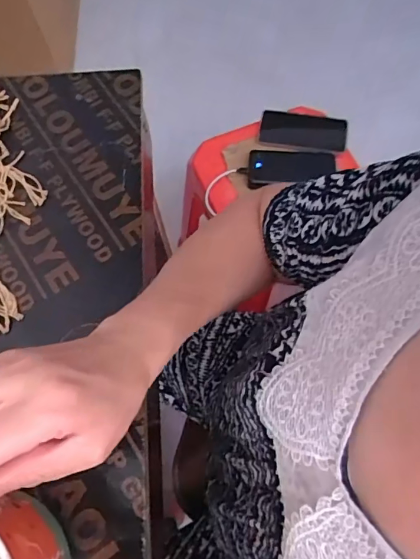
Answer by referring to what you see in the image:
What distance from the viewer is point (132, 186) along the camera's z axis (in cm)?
45.5

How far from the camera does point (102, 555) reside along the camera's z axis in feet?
1.142

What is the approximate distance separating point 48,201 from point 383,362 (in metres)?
0.348

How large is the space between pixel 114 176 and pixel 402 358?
1.071 ft

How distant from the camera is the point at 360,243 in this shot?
29.2 cm

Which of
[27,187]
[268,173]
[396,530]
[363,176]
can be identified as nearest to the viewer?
[396,530]

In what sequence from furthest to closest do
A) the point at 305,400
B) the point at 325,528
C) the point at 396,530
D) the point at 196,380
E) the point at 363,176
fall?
1. the point at 196,380
2. the point at 363,176
3. the point at 305,400
4. the point at 325,528
5. the point at 396,530

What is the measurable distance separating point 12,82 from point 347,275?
0.421 metres

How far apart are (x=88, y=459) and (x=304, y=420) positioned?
130 mm

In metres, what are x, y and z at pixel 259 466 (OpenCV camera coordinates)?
(0.036, 0.136, 0.332)

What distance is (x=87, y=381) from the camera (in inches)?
9.39

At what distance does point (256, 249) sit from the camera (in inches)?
15.16

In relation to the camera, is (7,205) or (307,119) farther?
(307,119)

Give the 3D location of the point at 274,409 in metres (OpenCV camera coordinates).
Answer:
(0.044, 0.089, 0.310)

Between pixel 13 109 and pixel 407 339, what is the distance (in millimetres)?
441

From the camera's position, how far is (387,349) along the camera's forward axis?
24.5 centimetres

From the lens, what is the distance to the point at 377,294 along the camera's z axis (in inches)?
10.42

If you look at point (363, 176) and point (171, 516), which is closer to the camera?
point (363, 176)

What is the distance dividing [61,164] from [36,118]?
0.217ft

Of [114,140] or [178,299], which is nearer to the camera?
[178,299]

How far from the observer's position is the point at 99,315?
0.409 m

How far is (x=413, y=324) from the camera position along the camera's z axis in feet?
0.785

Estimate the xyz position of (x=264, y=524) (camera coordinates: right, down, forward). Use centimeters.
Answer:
(3.7, 16.8, 31.1)
